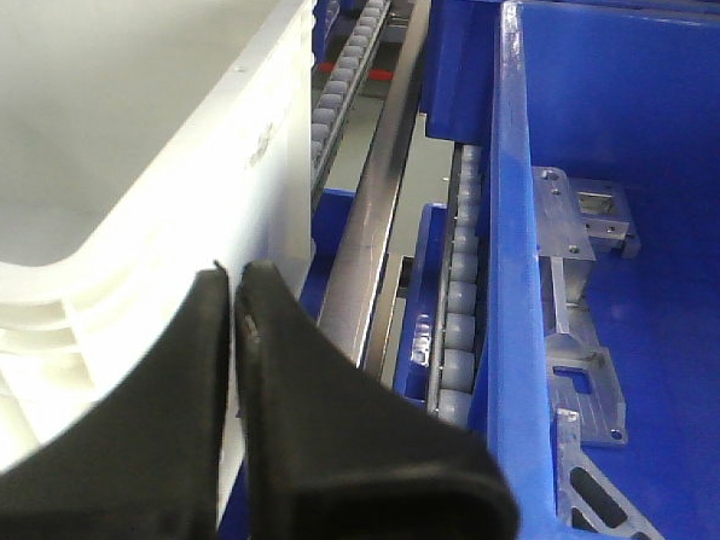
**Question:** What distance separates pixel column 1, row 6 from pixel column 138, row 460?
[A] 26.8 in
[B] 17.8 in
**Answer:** B

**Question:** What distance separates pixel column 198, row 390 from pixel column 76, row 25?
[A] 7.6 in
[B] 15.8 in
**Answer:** B

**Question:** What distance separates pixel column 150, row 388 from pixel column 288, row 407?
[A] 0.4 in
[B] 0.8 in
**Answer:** B

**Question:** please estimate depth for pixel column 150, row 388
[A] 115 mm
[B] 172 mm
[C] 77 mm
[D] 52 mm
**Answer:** C

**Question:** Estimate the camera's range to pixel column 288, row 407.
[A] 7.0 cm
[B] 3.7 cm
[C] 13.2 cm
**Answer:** A

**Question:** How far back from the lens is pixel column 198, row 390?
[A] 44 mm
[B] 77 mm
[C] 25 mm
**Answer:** B

